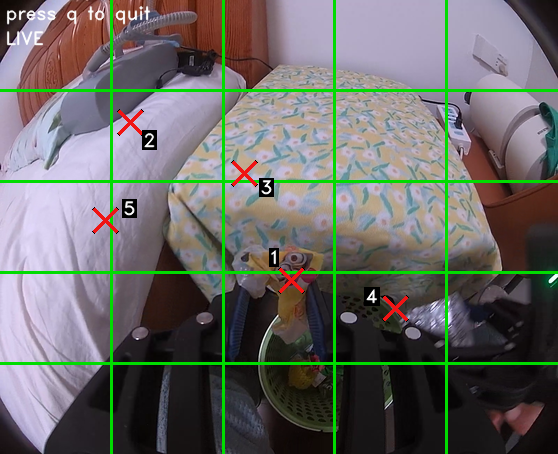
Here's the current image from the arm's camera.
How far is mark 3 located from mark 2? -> 17.6 cm
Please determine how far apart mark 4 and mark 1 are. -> 33.6 cm
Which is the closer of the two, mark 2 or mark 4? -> Mark 2
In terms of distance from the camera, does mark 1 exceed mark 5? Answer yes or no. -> No
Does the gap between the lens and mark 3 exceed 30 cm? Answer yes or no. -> No
